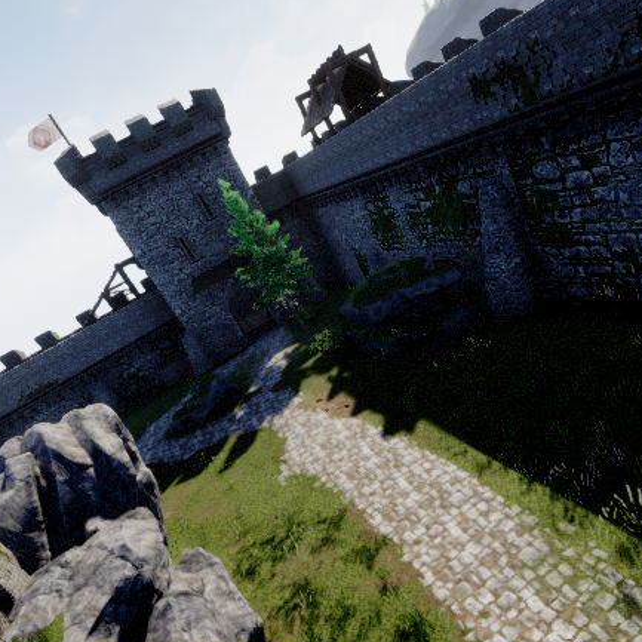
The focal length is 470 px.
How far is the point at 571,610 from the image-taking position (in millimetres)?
8227

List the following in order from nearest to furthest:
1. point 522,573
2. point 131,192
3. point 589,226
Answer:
1. point 522,573
2. point 589,226
3. point 131,192

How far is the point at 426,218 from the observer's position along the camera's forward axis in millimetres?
26165

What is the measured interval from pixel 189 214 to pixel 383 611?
32228mm

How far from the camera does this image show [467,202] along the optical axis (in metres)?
22.2

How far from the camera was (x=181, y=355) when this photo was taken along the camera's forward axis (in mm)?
39697

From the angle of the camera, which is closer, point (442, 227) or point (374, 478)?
point (374, 478)

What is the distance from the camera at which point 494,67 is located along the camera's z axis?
1652 cm

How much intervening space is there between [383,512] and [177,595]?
6036 millimetres

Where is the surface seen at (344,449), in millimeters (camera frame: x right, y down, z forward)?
(919, 4858, 17283)

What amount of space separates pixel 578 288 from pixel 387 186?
13.1 metres

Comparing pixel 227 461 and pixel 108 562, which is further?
pixel 227 461

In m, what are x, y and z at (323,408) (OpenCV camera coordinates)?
(0.19, 4.10, 21.65)

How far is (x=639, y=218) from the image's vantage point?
1479 centimetres

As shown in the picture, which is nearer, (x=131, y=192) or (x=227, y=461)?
(x=227, y=461)

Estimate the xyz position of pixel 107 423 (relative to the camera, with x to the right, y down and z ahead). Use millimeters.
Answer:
(-6813, 3359, 15543)

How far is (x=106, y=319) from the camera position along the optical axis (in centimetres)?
3873

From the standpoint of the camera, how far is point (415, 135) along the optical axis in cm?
2237

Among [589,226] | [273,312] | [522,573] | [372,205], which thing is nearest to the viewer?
[522,573]

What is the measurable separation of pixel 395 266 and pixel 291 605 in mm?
17714

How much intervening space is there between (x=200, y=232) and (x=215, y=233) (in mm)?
1070

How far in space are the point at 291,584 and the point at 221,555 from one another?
3262mm

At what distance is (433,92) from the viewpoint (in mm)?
19864
